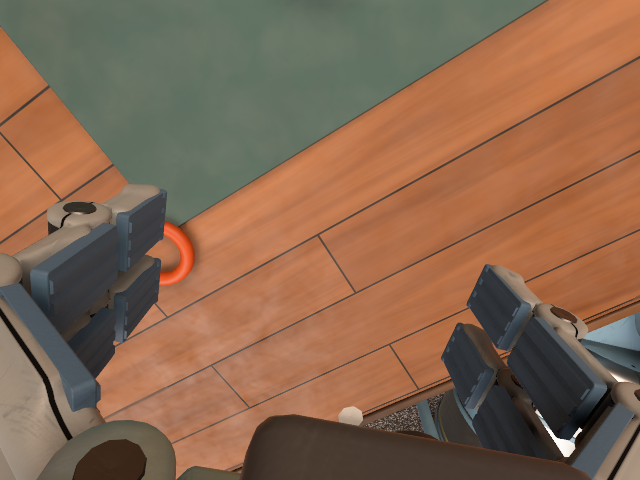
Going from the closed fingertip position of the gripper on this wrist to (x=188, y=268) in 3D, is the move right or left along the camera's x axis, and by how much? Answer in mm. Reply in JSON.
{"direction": "left", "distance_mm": 150}

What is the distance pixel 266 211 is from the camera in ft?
1.380

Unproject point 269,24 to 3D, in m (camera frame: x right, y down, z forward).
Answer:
(-0.046, -0.196, 0.343)

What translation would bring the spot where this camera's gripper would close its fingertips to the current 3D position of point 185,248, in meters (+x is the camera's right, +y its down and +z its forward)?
(-0.150, -0.007, 0.274)

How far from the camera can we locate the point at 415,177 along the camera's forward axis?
1.324 feet

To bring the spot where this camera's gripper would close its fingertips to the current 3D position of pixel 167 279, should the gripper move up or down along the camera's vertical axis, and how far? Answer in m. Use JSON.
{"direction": "down", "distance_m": 0.030}

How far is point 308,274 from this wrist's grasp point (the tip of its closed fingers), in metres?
0.304

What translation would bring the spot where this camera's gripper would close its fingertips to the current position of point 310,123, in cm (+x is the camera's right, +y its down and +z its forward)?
(-0.9, -13.3, 22.9)

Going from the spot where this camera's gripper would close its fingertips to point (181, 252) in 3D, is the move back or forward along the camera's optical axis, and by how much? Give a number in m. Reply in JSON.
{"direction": "forward", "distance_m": 0.276}

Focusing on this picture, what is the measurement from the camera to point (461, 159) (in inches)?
15.56

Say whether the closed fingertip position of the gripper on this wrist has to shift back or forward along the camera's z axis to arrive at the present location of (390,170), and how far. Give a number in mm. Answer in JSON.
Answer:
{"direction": "forward", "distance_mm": 252}

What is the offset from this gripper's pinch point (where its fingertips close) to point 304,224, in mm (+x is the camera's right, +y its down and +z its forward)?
(-17, -34, 277)

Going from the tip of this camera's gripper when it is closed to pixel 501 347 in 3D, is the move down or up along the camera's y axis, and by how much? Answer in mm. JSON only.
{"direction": "down", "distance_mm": 20}

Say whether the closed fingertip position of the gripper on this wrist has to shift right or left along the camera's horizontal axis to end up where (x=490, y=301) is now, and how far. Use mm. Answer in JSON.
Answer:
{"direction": "right", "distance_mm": 62}

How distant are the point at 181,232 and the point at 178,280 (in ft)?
0.197

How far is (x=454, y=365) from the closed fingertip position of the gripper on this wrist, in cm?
6.4

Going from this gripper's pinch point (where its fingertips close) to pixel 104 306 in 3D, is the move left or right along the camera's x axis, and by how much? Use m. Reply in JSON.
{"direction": "left", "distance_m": 0.065}

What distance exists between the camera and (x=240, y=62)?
356 mm
